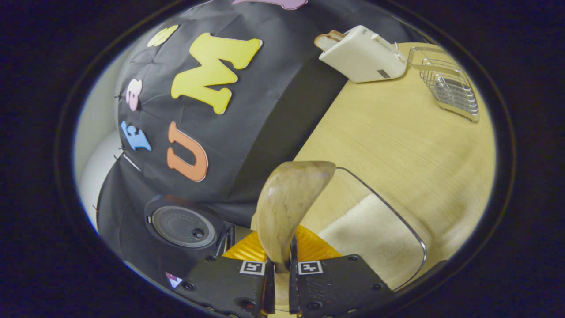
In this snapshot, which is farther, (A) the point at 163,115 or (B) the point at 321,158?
(A) the point at 163,115

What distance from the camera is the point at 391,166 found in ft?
0.653

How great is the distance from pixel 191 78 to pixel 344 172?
2.156ft

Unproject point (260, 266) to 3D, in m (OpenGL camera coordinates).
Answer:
(-0.011, -0.062, -0.066)

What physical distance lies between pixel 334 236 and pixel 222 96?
0.604 m

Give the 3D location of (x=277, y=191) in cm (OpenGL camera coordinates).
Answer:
(-0.1, -1.1, -7.3)

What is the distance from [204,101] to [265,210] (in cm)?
59.6

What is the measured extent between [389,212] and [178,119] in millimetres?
808

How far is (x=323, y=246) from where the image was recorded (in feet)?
0.307

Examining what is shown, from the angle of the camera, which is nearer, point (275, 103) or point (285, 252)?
point (285, 252)

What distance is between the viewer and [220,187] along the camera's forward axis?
77.5 cm

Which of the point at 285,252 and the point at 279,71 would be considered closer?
the point at 285,252

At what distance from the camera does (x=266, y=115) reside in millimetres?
504

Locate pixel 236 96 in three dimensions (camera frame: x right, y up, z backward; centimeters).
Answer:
(-15.9, 31.9, -45.5)

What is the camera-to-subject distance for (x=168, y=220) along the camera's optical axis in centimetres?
32.4

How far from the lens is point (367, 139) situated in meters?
0.279

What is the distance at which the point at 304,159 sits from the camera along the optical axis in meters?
0.539

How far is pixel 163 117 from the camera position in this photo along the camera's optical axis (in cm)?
50.9

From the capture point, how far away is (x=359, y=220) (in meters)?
0.213

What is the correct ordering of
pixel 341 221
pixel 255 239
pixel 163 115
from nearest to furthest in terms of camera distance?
pixel 255 239
pixel 341 221
pixel 163 115

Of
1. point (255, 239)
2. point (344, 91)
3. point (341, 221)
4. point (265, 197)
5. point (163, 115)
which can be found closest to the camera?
point (265, 197)

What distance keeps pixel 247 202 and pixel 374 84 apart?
930 millimetres

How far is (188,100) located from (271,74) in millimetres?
364
